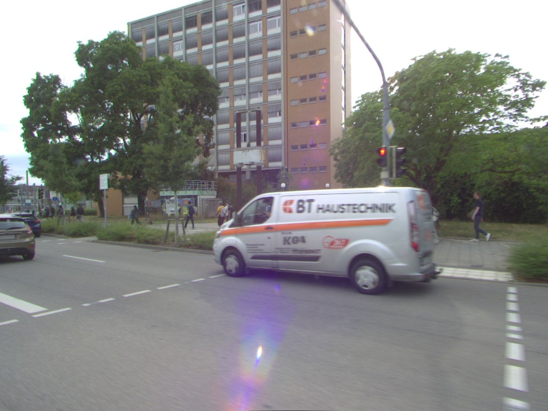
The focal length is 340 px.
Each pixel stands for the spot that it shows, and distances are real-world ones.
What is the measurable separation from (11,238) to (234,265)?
709 centimetres

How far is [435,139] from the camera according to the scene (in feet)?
37.6

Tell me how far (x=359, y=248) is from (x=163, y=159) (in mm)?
10291

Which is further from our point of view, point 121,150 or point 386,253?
point 121,150

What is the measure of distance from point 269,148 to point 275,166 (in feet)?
10.7

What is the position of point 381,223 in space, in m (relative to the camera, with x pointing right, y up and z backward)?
(1.97, -0.31, -6.04)

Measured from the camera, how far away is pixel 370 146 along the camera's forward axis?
13683 millimetres

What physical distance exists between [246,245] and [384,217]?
3.18 m

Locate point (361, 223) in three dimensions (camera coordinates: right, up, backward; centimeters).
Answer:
(166, -32, -623)

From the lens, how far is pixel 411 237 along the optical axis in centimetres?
578

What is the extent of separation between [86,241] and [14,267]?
836 centimetres

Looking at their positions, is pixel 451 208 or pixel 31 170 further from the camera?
pixel 31 170

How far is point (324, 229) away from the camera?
6.62 metres

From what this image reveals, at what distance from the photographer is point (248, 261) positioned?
768cm

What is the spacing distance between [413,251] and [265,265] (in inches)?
125

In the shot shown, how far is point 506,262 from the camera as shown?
8.46 metres

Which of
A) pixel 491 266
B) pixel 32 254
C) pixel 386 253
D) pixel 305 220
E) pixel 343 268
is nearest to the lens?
pixel 386 253

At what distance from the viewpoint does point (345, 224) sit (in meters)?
6.41

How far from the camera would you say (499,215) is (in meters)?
21.9

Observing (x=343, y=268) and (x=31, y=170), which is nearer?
(x=343, y=268)

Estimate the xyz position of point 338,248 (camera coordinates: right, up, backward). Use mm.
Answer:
(1258, -797, -6457)

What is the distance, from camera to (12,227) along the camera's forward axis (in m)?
10.3

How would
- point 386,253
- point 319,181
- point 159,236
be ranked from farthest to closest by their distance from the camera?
point 319,181
point 159,236
point 386,253
